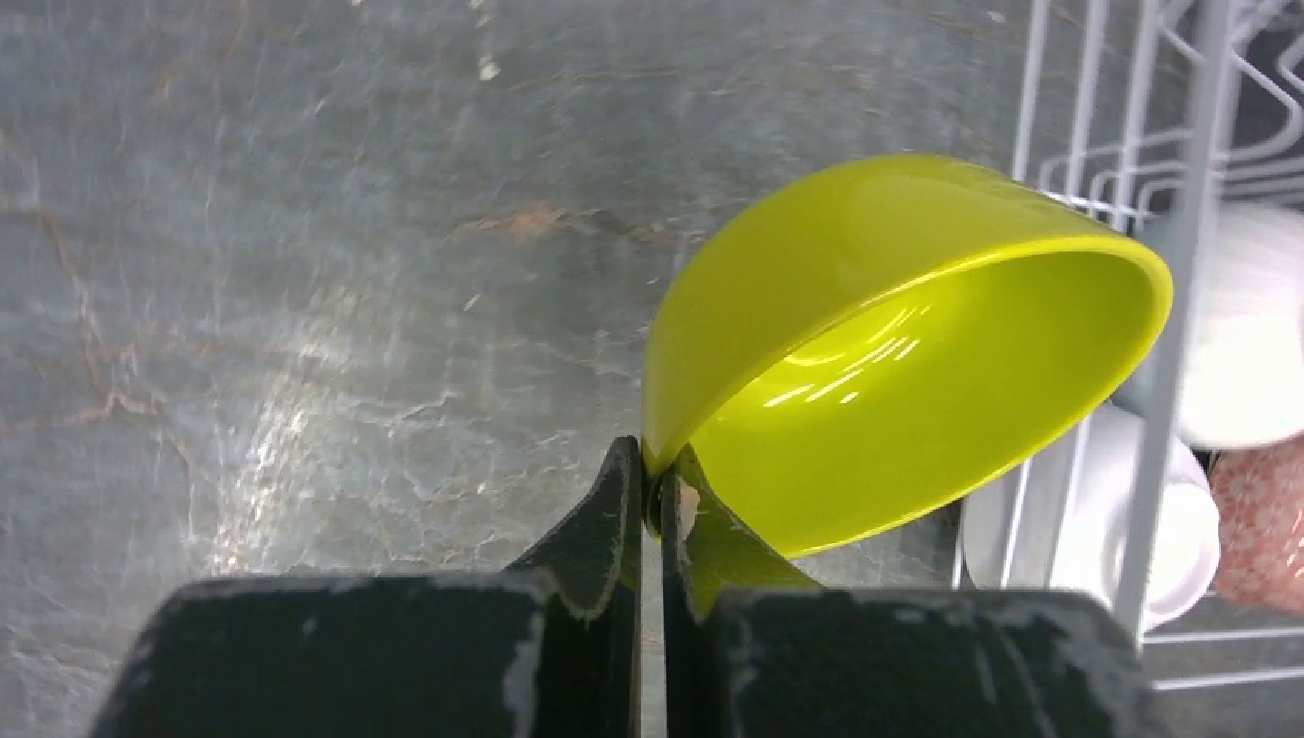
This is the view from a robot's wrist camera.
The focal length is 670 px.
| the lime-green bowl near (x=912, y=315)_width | 8.5 cm. |
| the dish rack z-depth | 33.8 cm. |
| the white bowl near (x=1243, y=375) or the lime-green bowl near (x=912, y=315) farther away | The white bowl. |
